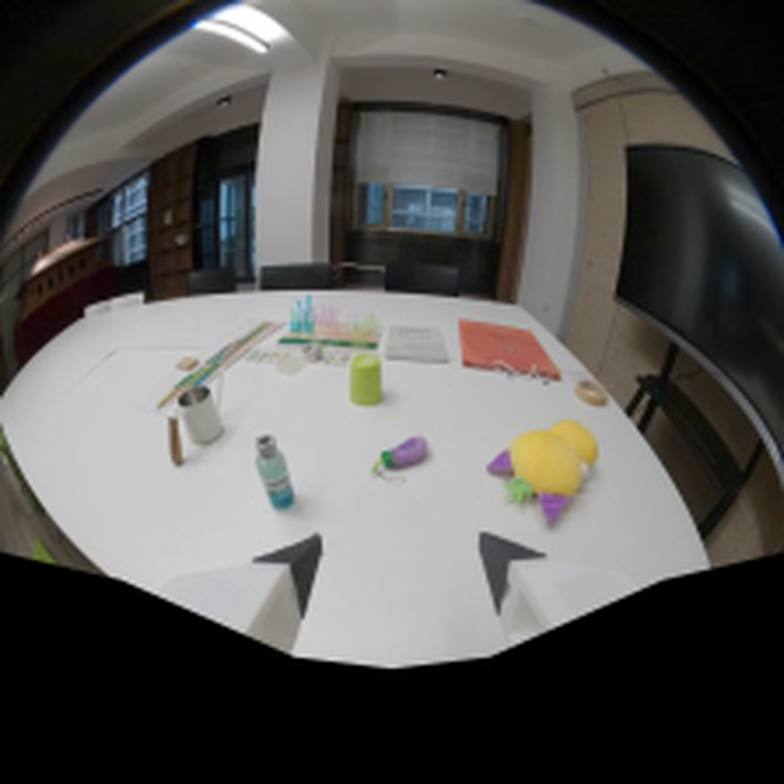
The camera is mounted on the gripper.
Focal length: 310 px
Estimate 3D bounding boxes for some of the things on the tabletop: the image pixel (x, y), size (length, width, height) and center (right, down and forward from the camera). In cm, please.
small blue bottle: [271, 463], [3.5, 2.9, 11.9], [-15.5, 11.6, 37.3] cm
purple eggplant toy: [411, 453], [8.8, 3.0, 3.1], [1.2, 10.8, 48.5] cm

